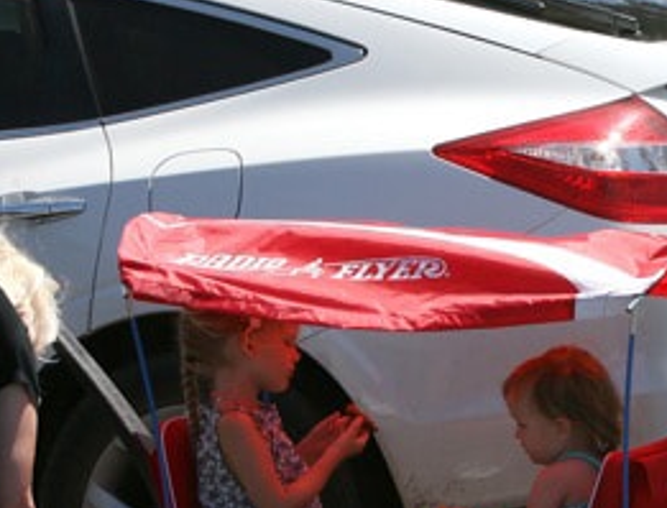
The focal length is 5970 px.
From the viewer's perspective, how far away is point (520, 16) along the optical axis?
13.2 meters

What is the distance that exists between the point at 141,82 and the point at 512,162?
1083mm

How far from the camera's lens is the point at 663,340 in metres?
12.4

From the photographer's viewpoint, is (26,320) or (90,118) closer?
(26,320)

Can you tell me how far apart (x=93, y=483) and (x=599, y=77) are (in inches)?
55.6

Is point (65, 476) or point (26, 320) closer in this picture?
point (26, 320)

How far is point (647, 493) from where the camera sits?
11130 mm

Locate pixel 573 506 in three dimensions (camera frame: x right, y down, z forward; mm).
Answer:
(457, 482, 11356)

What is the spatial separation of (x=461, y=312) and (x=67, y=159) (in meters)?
2.49

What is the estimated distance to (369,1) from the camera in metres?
13.2

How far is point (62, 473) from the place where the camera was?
13.0 m

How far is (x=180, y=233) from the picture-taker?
11.3 metres

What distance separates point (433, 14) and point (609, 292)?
245 centimetres

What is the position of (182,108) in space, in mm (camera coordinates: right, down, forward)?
(-331, -320, 13116)

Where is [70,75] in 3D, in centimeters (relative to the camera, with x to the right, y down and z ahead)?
(-59, -40, 1332)

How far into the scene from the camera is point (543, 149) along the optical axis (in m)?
12.5

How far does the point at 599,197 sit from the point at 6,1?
5.72 feet

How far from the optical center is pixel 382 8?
516 inches

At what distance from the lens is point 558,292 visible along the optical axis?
10697mm

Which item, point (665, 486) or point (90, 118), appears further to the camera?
point (90, 118)

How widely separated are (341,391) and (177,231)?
1.58m
